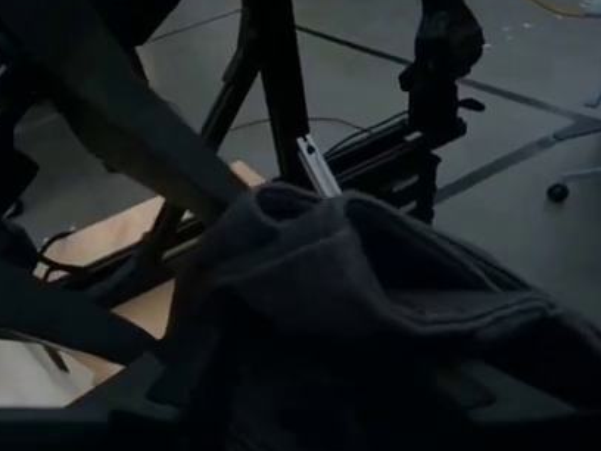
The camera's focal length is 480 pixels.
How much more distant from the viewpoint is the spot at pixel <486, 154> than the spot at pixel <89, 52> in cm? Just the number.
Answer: 201.3
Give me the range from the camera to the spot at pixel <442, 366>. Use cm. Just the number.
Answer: 7.2
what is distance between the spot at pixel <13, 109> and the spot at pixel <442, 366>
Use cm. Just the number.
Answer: 11.1
